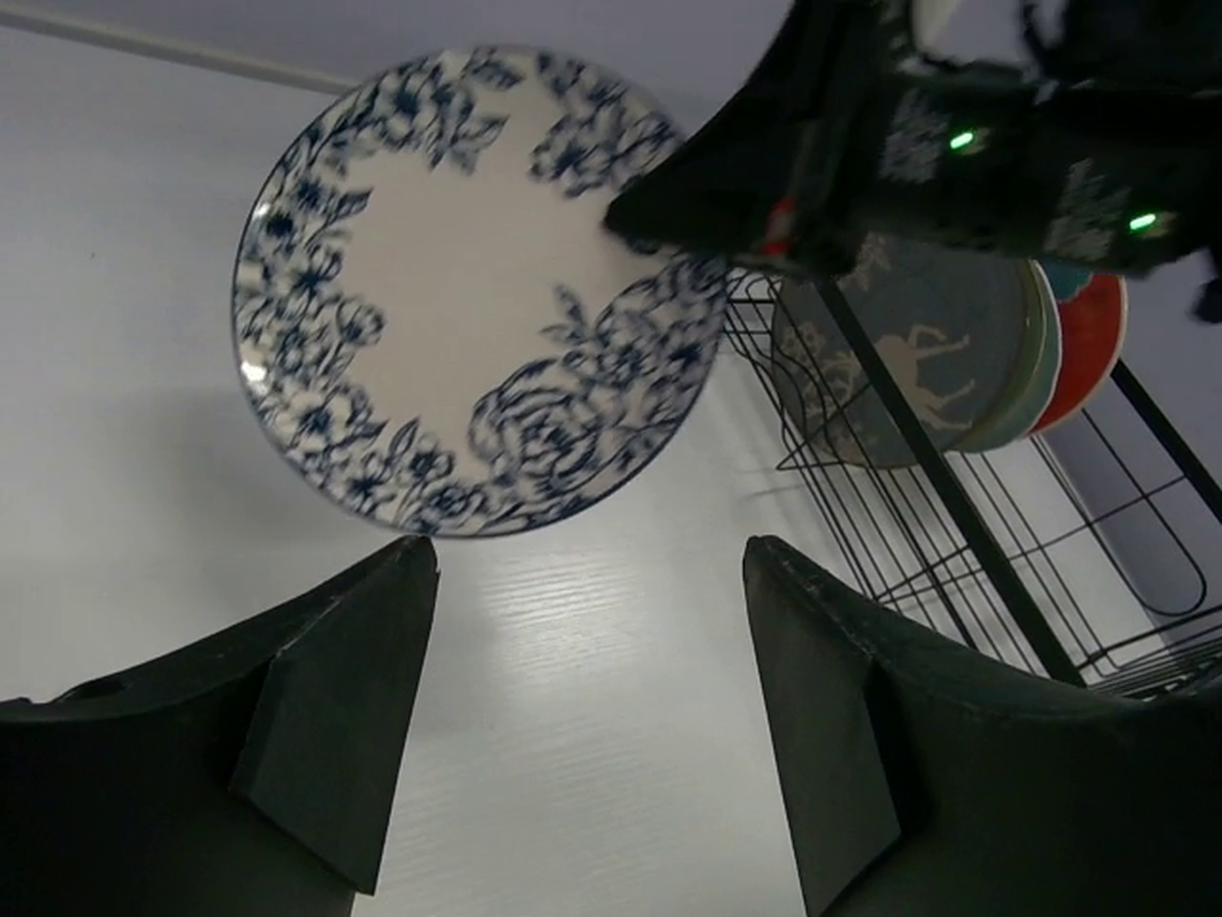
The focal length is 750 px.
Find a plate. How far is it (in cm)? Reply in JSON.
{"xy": [468, 363], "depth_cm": 32.5}
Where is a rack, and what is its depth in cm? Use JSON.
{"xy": [978, 524], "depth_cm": 40.7}
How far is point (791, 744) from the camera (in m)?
0.114
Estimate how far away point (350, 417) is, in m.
0.310
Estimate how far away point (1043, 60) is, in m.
0.226
